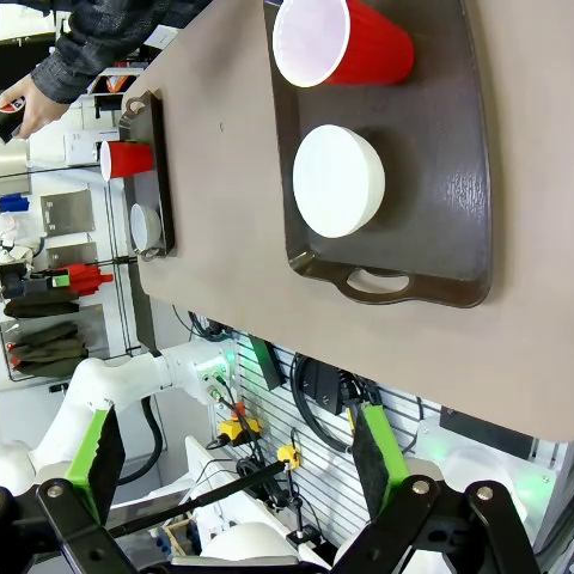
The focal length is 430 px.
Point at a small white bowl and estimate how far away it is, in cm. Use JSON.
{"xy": [145, 220], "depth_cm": 101.2}
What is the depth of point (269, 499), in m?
1.10
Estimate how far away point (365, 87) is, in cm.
40.9
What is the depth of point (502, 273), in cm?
32.2
